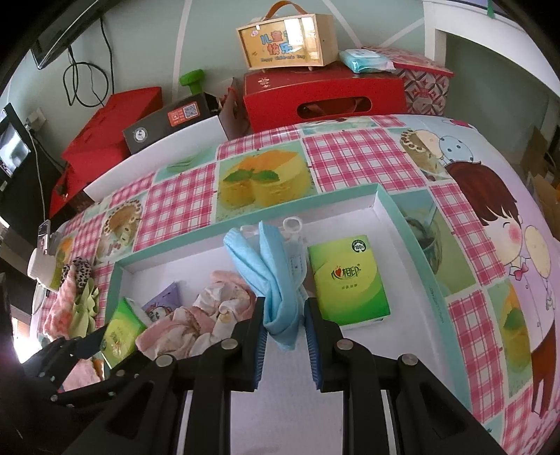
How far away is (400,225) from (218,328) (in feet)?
0.513

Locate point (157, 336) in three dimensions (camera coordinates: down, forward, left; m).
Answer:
(0.062, 0.122, 0.088)

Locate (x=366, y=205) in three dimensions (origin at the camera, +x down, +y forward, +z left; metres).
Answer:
(-0.038, 0.187, -0.076)

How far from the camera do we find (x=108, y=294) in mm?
169

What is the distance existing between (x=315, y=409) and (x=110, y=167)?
53.8 centimetres

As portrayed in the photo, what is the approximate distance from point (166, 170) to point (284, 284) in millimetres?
302

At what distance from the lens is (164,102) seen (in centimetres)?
47.1

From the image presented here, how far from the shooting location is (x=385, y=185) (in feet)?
0.668

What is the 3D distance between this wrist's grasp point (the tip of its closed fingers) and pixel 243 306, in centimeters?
3.5

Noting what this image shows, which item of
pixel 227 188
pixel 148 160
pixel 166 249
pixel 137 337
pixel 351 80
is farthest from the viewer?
pixel 148 160

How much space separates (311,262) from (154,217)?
22.6 cm

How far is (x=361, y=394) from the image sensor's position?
0.050 m

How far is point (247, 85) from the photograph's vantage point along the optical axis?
35.0 cm

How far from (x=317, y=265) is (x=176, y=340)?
11.2 cm

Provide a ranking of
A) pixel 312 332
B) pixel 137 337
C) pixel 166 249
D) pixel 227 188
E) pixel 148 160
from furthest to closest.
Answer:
pixel 148 160 > pixel 227 188 > pixel 166 249 > pixel 137 337 > pixel 312 332

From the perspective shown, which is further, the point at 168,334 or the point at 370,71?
the point at 370,71

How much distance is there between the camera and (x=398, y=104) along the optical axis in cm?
32.3

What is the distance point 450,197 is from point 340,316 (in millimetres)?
184

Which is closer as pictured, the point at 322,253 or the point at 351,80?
the point at 322,253

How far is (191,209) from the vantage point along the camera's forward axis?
0.241 meters

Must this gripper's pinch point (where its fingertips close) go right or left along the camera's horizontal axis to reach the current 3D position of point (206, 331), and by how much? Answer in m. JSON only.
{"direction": "left", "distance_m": 0.055}

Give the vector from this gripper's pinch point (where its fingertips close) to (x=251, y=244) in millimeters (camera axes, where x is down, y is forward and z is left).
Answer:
(-38, 9, 22)

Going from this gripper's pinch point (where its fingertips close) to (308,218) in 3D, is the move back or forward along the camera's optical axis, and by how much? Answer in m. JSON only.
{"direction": "forward", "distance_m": 0.060}

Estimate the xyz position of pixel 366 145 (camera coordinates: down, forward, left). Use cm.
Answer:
(-12.9, 23.8, -10.5)

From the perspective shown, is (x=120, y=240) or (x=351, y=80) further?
(x=351, y=80)

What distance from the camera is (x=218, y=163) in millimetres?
273

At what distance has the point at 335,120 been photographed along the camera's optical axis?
28.5 centimetres
